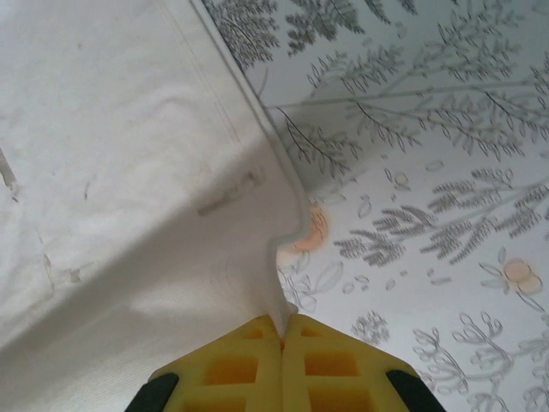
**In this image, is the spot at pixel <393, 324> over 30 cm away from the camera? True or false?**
False

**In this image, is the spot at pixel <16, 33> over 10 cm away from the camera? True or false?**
True

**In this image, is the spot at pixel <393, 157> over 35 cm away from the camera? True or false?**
False

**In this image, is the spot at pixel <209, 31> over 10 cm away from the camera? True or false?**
True

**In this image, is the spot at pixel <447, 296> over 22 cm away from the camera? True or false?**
False

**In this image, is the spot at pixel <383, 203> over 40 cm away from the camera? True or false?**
False

